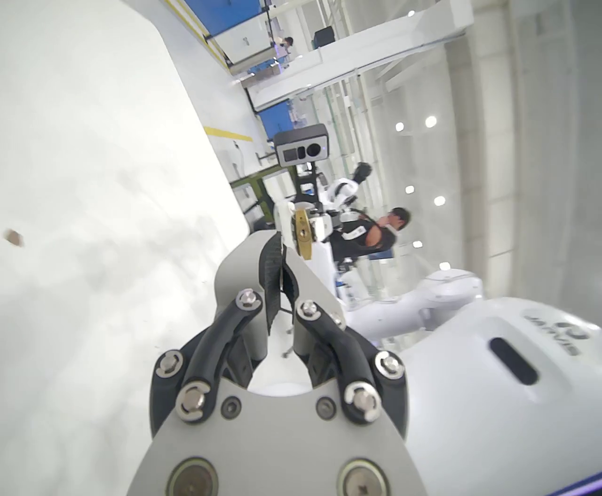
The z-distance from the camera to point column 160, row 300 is 296 millimetres.
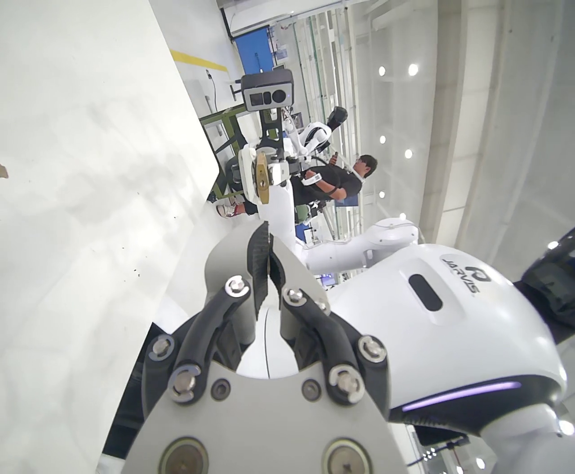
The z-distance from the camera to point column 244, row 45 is 4734 millimetres.
